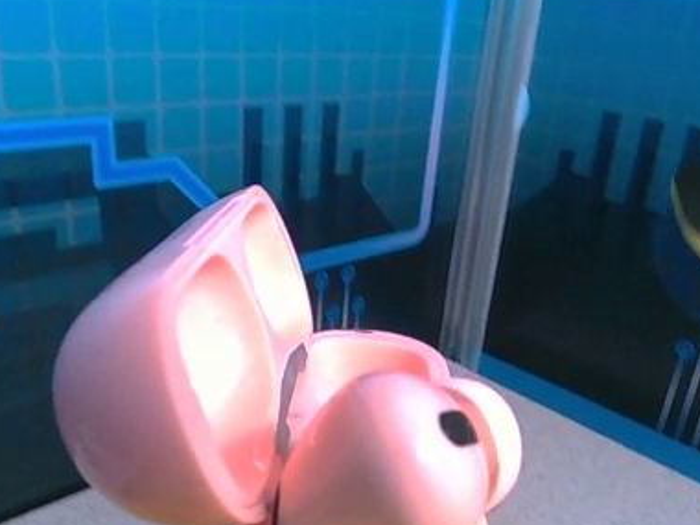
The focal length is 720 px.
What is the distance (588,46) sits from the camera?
0.728 meters

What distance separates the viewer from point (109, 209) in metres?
0.531

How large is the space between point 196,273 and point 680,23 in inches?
27.97

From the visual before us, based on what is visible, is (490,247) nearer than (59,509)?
No

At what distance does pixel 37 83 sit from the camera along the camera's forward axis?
1.550 ft

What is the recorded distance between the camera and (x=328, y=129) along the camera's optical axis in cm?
66.2

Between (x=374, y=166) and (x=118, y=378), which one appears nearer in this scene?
(x=118, y=378)

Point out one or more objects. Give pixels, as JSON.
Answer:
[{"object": "charging case", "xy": [214, 422]}]

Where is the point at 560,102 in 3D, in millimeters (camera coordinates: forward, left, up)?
(758, -217, 163)

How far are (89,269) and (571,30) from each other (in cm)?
51.9

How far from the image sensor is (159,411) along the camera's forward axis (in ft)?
0.155

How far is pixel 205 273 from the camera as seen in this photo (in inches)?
2.57

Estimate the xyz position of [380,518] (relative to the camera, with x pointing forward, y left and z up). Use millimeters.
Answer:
(48, -2, -18)

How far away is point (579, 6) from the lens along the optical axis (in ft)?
2.387

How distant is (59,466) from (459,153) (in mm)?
515

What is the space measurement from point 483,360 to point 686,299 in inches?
10.28

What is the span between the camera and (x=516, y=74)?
0.770 meters

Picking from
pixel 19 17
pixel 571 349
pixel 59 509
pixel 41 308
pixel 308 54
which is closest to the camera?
pixel 19 17
